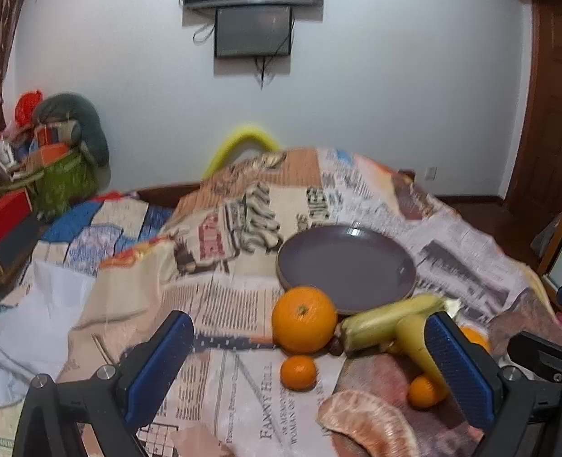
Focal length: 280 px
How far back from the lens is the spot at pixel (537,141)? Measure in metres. 1.371
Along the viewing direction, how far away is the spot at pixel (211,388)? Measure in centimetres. 21.9
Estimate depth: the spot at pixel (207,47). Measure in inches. 48.5
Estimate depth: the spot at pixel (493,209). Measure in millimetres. 1844
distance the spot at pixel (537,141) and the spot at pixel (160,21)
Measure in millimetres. 2677
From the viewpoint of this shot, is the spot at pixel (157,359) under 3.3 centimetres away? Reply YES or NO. NO
